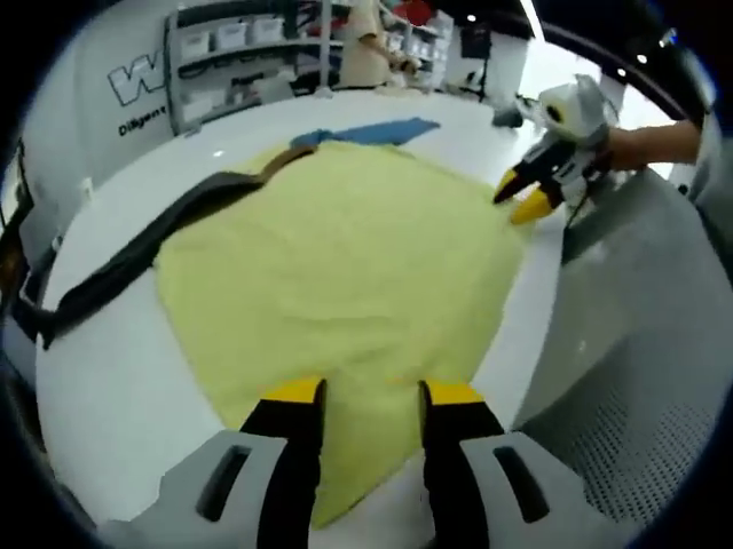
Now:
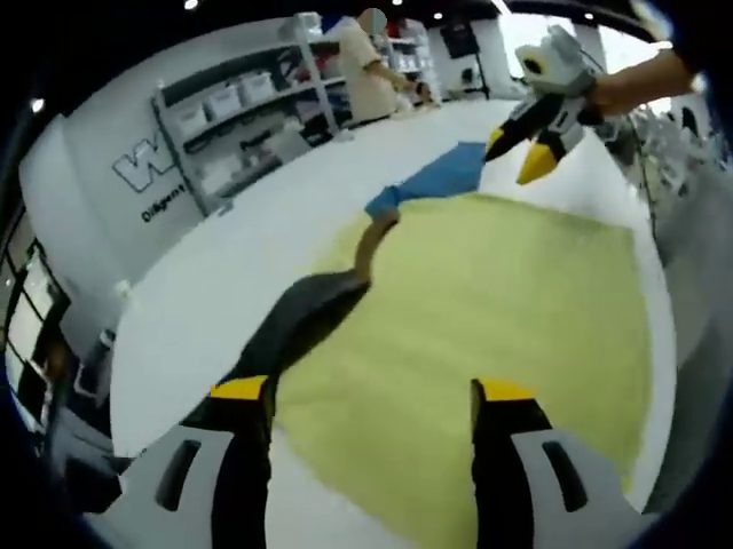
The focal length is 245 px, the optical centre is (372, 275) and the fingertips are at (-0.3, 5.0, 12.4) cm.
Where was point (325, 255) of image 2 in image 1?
[243, 163]
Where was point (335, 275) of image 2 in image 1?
[241, 174]
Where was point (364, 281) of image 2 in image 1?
[258, 182]
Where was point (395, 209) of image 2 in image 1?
[316, 144]
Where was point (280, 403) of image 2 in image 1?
[161, 249]
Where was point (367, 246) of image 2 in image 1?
[276, 163]
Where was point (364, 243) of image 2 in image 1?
[275, 161]
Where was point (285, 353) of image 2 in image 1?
[180, 219]
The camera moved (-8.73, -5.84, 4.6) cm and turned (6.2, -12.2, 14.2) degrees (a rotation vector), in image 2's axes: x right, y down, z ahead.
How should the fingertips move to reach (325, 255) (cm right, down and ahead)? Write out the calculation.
Same point in image 1: (243, 163)
Lens distortion: too large to triangulate
Depth ≈ 29.9 cm
Right of the camera = (x - centre x) · depth / focal length = (325 - 372) · 29.9 / 245 = -5.7 cm
Down from the camera = (y - centre y) · depth / focal length = (255 - 275) · 29.9 / 245 = -2.4 cm
Offset = (right, down, depth) - fingertips = (-5.7, -2.4, 29.9) - (-0.3, 5.0, 12.4) = (-5.4, -7.4, 17.5) cm
Between the fingers? no
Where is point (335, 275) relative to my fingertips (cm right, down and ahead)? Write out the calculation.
Same point in image 1: (241, 174)
Lens distortion: too large to triangulate
Depth ≈ 24.9 cm
Right of the camera = (x - centre x) · depth / focal length = (335 - 372) · 24.9 / 245 = -3.8 cm
Down from the camera = (y - centre y) · depth / focal length = (275 - 275) · 24.9 / 245 = 0.0 cm
Offset = (right, down, depth) - fingertips = (-3.8, 0.0, 24.9) - (-0.3, 5.0, 12.4) = (-3.5, -5.0, 12.5) cm
Between the fingers? no
